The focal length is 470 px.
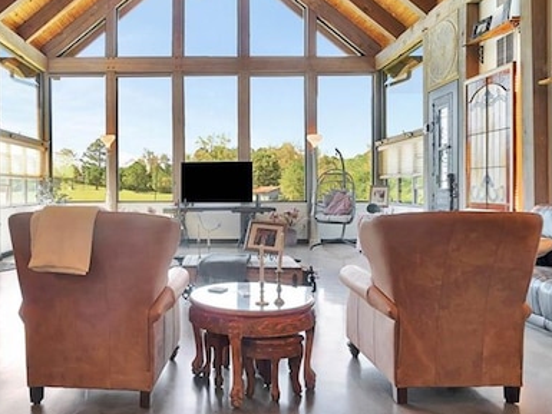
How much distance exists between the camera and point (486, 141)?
6.05 meters

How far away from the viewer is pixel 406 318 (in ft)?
8.14

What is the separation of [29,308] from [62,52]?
24.7 ft

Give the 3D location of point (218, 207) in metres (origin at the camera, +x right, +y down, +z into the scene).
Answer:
(-0.99, 0.00, 7.95)

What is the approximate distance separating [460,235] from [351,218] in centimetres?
613

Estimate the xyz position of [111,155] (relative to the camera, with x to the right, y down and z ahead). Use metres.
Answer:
(-3.12, -0.97, 8.59)

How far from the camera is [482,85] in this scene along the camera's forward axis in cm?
612

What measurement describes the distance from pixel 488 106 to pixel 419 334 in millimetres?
4350

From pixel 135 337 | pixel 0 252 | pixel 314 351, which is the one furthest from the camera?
pixel 0 252

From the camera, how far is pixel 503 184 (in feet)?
18.8

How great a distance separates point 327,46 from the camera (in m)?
9.07

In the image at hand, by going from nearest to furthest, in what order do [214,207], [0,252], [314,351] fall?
[314,351], [0,252], [214,207]

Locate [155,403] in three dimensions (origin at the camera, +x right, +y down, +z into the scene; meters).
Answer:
(-0.62, 1.00, 2.42)

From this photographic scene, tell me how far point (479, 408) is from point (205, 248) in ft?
20.2

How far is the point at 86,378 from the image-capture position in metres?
2.29

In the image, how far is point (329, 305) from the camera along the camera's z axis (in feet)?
14.7

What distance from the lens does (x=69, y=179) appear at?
859 cm

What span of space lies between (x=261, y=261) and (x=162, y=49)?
7106 millimetres

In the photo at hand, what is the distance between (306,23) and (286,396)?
25.6 feet

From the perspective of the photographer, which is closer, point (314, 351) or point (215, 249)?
point (314, 351)

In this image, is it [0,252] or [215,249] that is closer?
[0,252]

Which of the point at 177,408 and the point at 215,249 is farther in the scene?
the point at 215,249

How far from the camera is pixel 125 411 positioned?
91.4 inches
